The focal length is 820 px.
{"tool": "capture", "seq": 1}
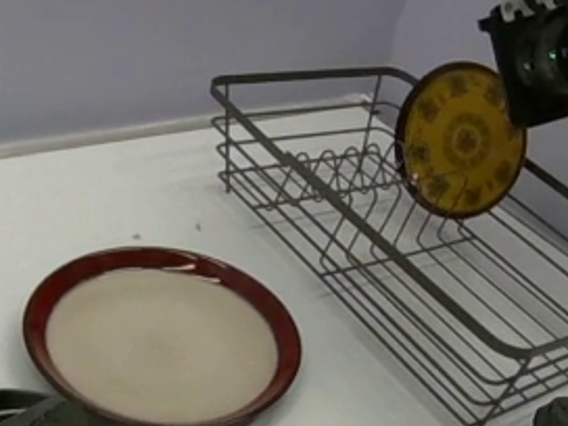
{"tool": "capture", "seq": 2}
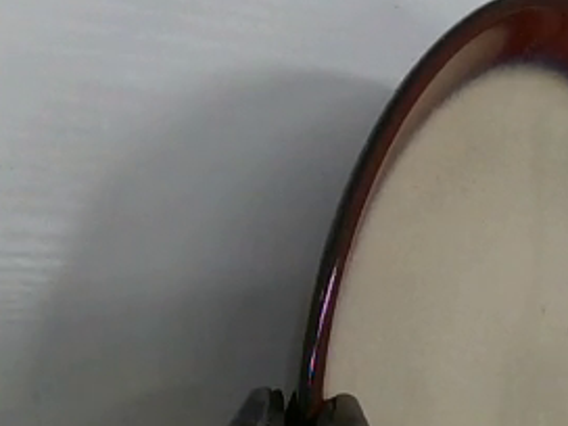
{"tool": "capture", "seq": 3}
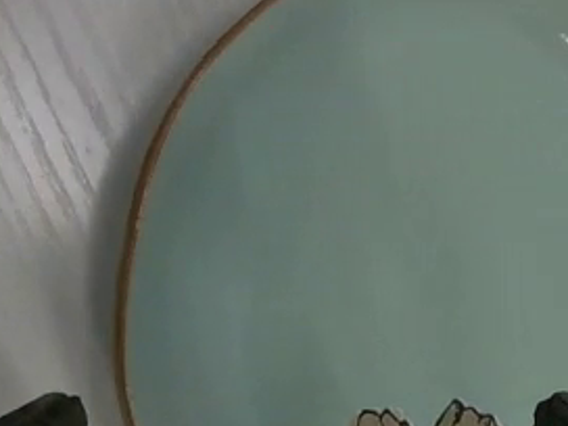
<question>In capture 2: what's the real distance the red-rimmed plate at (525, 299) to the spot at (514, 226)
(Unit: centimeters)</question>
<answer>about 1.9 cm</answer>
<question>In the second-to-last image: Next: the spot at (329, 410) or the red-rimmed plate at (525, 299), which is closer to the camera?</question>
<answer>the spot at (329, 410)</answer>
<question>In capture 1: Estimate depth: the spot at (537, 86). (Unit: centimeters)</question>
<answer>about 60.3 cm</answer>
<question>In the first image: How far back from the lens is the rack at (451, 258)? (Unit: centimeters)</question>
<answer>about 81.9 cm</answer>
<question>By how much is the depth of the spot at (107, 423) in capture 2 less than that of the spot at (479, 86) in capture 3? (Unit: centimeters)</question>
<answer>3.2 cm</answer>
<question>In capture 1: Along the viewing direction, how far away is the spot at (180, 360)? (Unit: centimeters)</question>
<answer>about 60.3 cm</answer>
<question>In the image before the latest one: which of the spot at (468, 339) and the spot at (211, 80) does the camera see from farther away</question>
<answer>the spot at (211, 80)</answer>
